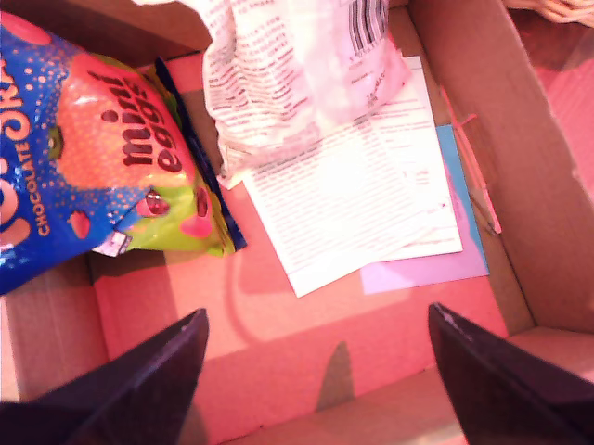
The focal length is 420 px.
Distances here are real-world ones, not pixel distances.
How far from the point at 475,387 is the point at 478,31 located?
138 mm

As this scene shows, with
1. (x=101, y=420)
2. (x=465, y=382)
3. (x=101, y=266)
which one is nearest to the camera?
(x=101, y=420)

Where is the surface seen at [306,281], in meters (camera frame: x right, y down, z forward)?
(0.001, 0.024, 0.188)

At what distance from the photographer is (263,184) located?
192 millimetres

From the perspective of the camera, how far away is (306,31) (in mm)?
158

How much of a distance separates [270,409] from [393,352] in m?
0.058

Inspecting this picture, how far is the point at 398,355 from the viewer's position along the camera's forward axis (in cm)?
18.5

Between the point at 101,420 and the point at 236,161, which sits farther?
the point at 236,161

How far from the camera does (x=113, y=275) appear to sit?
182 mm

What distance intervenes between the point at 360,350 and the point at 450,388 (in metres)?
0.068

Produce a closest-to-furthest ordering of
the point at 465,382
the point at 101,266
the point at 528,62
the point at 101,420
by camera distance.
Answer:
the point at 101,420 → the point at 465,382 → the point at 528,62 → the point at 101,266

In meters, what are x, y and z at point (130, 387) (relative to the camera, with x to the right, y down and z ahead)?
(-0.036, 0.033, 0.087)

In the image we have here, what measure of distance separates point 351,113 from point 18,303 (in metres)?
0.149

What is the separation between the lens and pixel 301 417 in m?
0.177

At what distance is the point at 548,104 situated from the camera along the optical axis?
0.147 meters

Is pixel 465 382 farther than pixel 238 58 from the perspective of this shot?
No

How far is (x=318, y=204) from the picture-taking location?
193 millimetres

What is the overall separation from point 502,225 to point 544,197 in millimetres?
36

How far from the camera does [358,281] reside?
0.188 meters

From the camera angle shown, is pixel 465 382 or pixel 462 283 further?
pixel 462 283

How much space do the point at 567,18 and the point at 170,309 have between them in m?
0.246

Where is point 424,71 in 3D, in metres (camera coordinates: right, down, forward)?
(0.061, -0.078, 0.212)

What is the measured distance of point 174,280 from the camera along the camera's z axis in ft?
0.596
